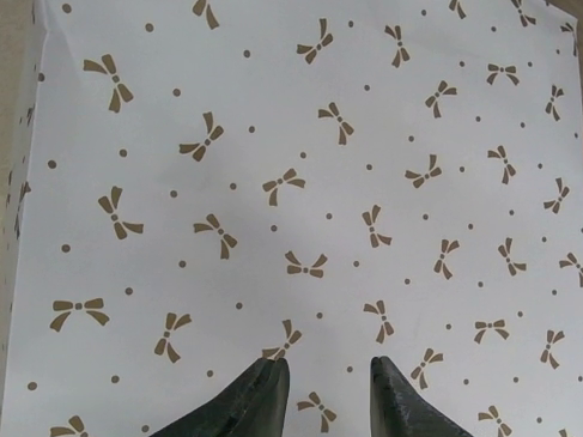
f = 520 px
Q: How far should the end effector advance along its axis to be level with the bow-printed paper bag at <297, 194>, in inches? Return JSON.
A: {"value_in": 3.3}
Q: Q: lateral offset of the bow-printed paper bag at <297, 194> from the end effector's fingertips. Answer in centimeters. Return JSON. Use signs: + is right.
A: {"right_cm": -1.5}
